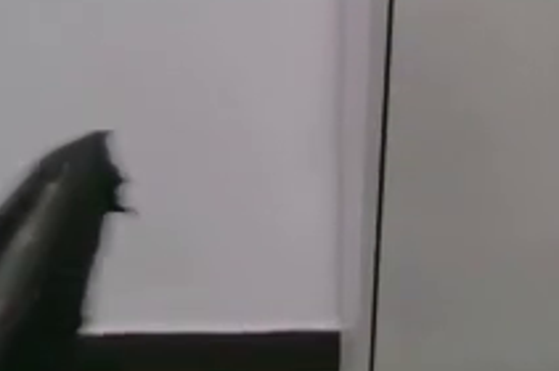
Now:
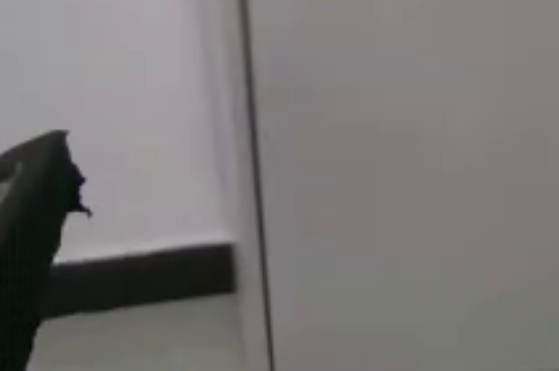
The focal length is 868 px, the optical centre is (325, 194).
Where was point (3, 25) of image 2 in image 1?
[180, 144]
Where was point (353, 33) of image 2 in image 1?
[483, 245]
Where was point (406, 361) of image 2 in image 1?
out of view
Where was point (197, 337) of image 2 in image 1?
out of view
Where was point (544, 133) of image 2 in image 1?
out of view
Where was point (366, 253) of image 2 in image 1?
out of view
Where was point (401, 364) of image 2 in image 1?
out of view
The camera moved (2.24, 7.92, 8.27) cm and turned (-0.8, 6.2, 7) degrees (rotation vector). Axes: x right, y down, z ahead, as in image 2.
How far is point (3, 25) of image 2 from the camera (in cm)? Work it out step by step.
Same point in image 1: (180, 144)
Lens distortion: small
With the camera's turn undone = (180, 144) rotated by (0.8, -6.2, -7) degrees = (75, 155)
Parallax in y = 155 − 25 = 130 px
Pixels from centre = 155 − 194 = -39 px
Depth = (focal length × move down − pixels from centre × move ahead) ÷ parallax = (868 × 7.92 − (-39) × 8.27) ÷ 130 = (6874.56 − (-322.53)) ÷ 130 = 7197.09 ÷ 130 = 55.4 cm
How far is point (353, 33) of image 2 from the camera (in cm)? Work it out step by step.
Same point in image 1: (483, 245)
Lens distortion: small
With the camera's turn undone = (483, 245) rotated by (0.8, -6.2, -7) degrees = (392, 219)
Parallax in y = 219 − 33 = 186 px
Pixels from centre = 219 − 194 = 25 px
Depth = (focal length × move down − pixels from centre × move ahead) ÷ parallax = (868 × 7.92 − 25 × 8.27) ÷ 186 = (6874.56 − 206.75) ÷ 186 = 6667.81 ÷ 186 = 35.8 cm
